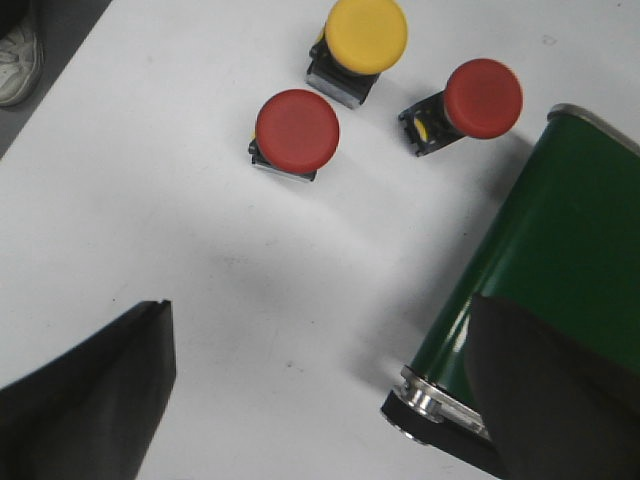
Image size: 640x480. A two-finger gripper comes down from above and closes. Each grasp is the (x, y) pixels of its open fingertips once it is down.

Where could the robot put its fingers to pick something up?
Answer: [[431, 61], [486, 163]]

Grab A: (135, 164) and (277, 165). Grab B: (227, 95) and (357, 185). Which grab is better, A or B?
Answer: B

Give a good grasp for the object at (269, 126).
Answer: [[237, 116], [347, 165]]

